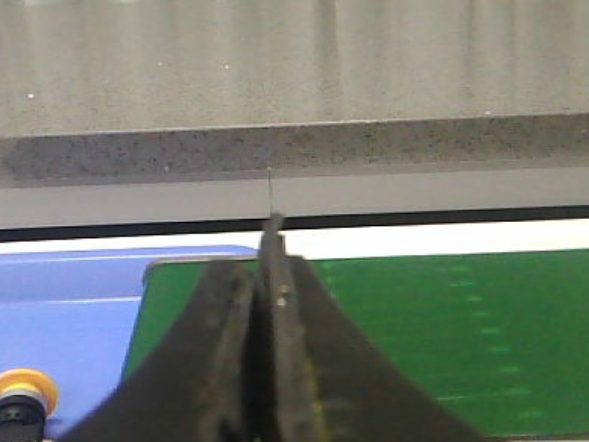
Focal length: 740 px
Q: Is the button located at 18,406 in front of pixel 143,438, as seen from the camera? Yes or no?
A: no
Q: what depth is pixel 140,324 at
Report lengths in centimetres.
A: 40.7 centimetres
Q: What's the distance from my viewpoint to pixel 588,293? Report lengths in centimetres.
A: 41.6 centimetres
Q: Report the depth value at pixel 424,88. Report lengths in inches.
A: 26.8 inches
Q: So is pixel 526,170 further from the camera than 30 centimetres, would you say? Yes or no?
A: yes
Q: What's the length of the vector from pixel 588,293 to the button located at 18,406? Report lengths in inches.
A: 12.1 inches
